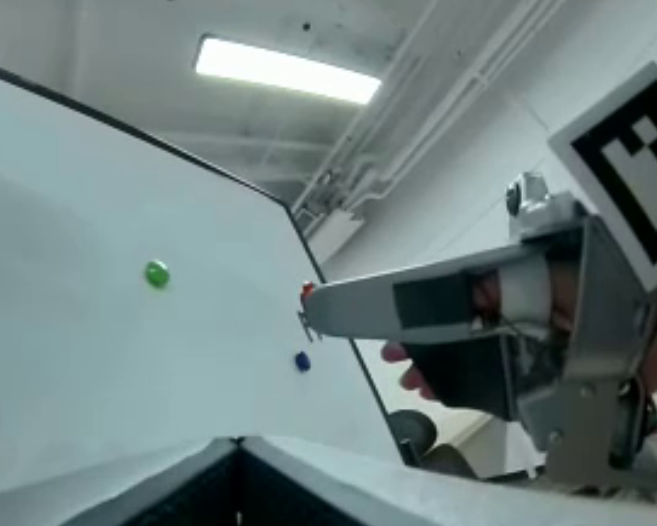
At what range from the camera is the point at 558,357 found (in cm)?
15.4

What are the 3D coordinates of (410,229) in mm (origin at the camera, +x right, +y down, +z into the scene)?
(786, -317, 3556)

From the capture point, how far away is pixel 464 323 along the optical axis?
148mm

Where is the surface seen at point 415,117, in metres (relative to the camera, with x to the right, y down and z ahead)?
(0.796, -1.250, 3.142)

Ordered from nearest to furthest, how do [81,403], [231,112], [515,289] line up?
[515,289], [81,403], [231,112]

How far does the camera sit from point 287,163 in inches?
134.58

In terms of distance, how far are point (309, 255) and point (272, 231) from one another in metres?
0.117

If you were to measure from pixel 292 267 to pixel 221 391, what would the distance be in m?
0.346

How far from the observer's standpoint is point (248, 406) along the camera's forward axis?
379 mm

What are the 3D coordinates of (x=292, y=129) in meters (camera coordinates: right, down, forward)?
(-0.297, -1.219, 3.223)

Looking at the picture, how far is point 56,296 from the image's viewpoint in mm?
245

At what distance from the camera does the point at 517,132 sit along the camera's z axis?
2.809m

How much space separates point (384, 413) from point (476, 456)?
3.106 meters

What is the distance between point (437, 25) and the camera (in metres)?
2.493

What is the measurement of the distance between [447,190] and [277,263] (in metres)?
2.940

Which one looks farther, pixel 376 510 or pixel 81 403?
pixel 81 403

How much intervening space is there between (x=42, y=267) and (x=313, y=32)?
2928mm

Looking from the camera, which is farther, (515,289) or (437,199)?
(437,199)

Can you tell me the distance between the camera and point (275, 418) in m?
0.404

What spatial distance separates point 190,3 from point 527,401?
104.55 inches

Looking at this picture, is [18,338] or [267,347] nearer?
[18,338]

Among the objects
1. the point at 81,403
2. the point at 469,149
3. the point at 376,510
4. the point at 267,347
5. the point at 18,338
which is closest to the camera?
the point at 376,510

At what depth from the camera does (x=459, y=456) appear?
119.8 centimetres
